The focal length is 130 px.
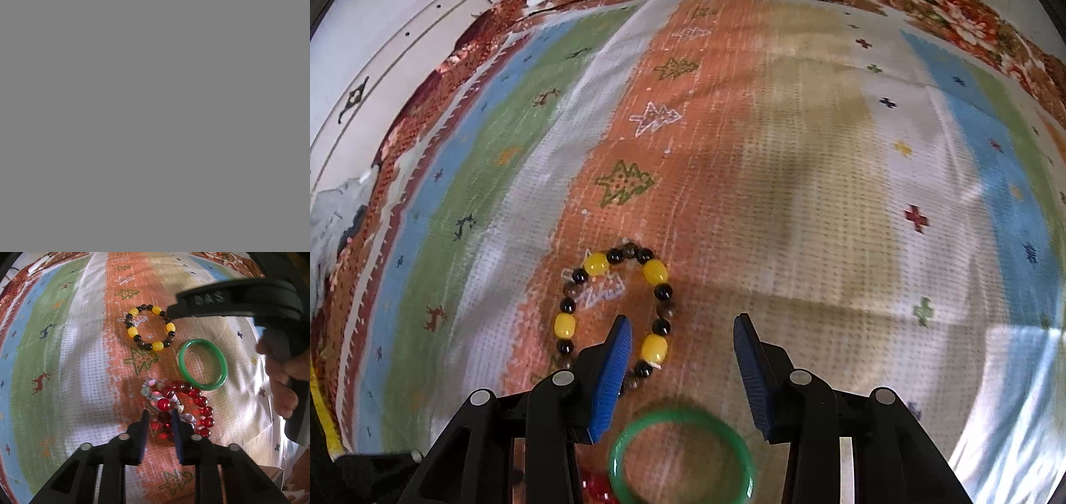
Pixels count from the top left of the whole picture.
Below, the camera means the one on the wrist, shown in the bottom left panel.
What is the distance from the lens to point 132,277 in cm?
20.6

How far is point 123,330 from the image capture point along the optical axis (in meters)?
0.157

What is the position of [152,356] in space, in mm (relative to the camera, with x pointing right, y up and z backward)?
(-3, 26, -152)

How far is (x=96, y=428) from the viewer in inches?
4.43

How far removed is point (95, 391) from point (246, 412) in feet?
0.665

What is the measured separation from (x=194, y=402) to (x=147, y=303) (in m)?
0.167

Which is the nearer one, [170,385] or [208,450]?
[208,450]

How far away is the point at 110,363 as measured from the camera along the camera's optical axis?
139 mm

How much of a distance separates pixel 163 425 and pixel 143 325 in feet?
0.429

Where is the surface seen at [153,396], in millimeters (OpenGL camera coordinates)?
(-1, -19, -130)

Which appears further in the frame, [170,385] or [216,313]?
[170,385]

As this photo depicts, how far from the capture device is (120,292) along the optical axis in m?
0.185

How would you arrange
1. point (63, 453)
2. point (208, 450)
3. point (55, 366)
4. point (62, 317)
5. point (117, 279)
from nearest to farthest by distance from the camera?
point (208, 450) < point (63, 453) < point (55, 366) < point (62, 317) < point (117, 279)

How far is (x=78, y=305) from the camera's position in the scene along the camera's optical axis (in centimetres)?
16.3

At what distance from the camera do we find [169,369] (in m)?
0.150

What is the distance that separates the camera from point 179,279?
223mm

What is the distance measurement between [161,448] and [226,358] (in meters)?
0.154
